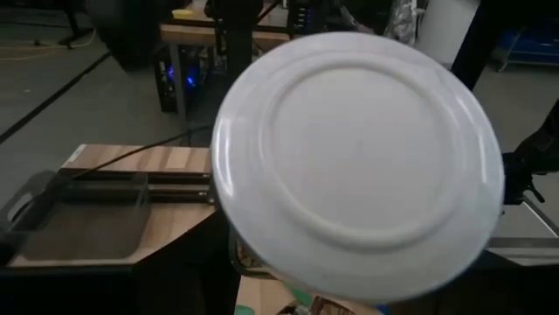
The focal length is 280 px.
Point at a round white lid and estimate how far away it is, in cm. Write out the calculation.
Location: (358, 162)
Edges: (210, 146), (503, 190)
Apparent size = √((503 − 210)² + (190 − 146)²) = 296 px
Real size ≈ 4.4 cm
Depth = focal length × real size ÷ apparent size = 280 × 4.4 ÷ 296 = 4.2 cm
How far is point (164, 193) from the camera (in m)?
0.580
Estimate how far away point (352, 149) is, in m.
0.041
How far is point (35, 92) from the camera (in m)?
2.788
